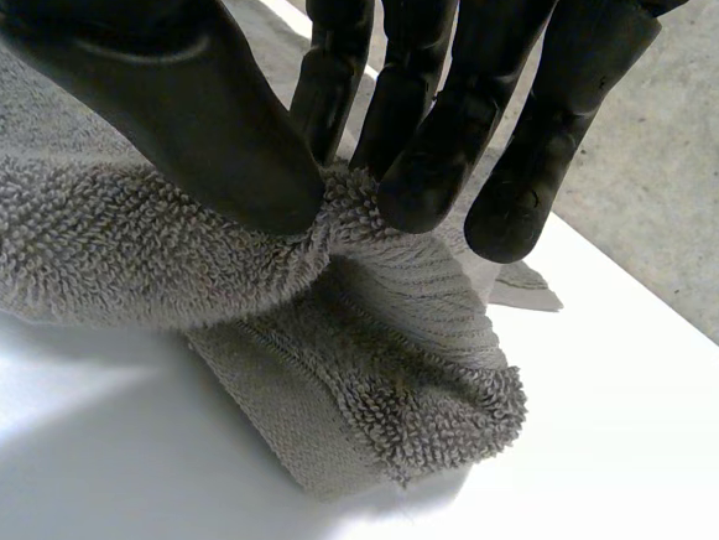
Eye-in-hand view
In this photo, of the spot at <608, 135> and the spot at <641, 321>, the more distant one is the spot at <608, 135>.
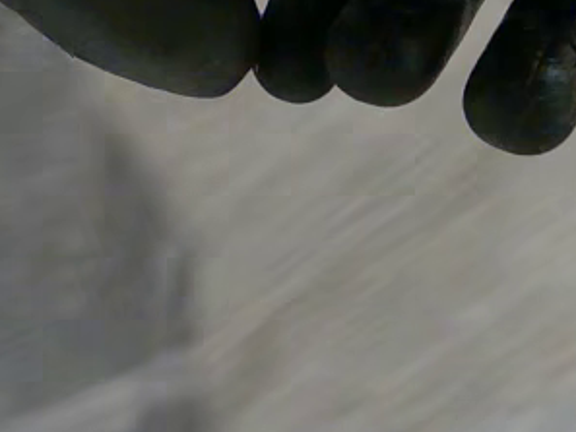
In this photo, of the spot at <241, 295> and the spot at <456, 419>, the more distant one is the spot at <241, 295>.
